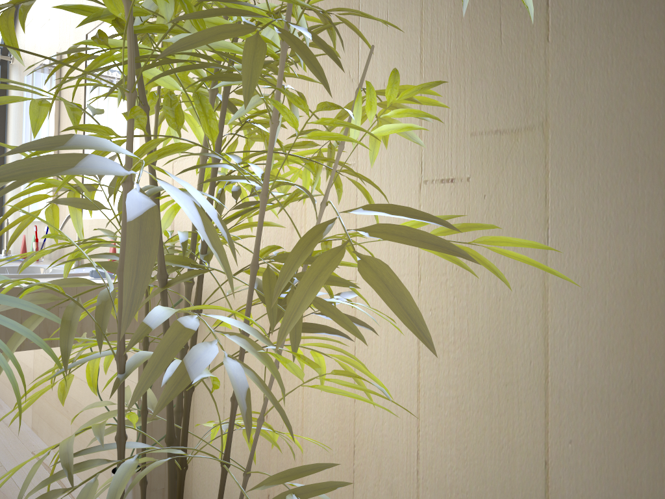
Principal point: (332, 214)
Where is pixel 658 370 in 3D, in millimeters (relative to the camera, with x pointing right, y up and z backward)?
(451, -214, -794)

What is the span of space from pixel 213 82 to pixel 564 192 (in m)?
0.56

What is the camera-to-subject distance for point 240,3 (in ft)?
1.62

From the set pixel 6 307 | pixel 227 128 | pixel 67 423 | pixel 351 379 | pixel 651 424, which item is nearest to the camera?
pixel 6 307

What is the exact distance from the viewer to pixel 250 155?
2.76 feet

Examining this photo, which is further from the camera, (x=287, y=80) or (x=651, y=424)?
(x=287, y=80)

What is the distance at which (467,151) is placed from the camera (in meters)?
1.04

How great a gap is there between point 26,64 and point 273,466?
3086 millimetres

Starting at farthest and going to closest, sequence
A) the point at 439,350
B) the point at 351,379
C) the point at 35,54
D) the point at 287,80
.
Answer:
the point at 287,80 → the point at 351,379 → the point at 439,350 → the point at 35,54

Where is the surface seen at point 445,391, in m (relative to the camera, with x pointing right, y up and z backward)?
(0.21, -0.33, -1.07)

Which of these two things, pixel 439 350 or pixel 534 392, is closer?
pixel 534 392

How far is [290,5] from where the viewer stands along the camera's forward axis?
61cm

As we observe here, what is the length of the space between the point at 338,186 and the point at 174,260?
29 cm

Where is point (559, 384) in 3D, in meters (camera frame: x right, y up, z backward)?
(0.36, -0.27, -0.90)

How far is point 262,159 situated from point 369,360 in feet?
1.82

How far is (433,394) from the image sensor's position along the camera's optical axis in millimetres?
1086

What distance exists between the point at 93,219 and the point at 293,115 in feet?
7.19

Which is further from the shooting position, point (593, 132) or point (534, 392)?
point (534, 392)

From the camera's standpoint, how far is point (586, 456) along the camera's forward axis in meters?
0.87

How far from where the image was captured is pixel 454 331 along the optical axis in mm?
1056

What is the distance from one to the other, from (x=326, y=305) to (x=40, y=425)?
2473mm

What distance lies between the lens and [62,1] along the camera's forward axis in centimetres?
298

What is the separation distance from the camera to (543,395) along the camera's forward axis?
0.92 m
